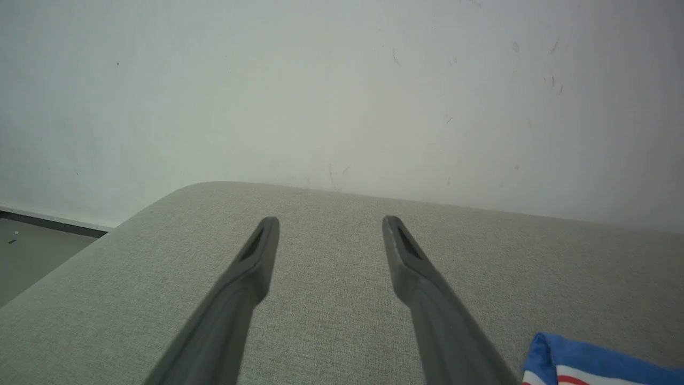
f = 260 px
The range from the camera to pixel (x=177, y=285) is 28 cm.
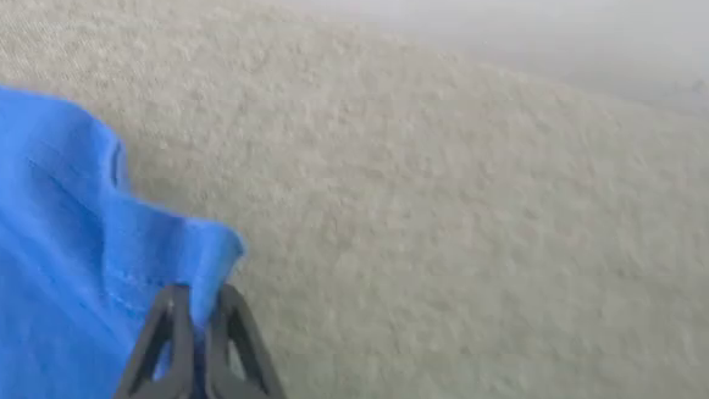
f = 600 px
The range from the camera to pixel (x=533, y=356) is 15 cm.
